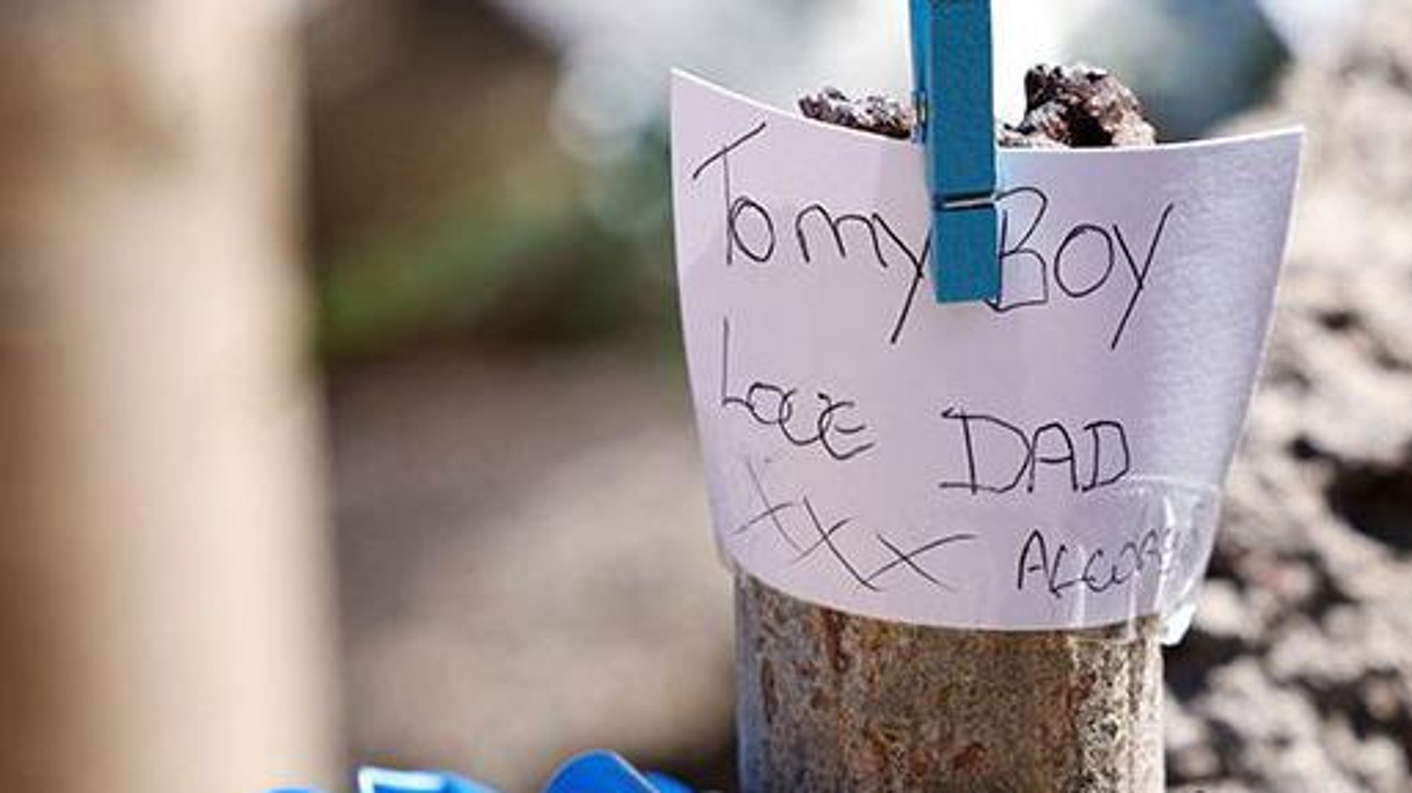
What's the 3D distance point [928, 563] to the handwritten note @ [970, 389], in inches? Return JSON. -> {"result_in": 0.8}
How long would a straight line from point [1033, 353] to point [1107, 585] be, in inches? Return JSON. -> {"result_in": 1.1}
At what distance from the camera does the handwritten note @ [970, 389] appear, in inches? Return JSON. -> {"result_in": 17.6}
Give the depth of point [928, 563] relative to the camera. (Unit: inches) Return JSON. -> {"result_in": 17.8}
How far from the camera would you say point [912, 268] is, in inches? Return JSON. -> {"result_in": 17.5}
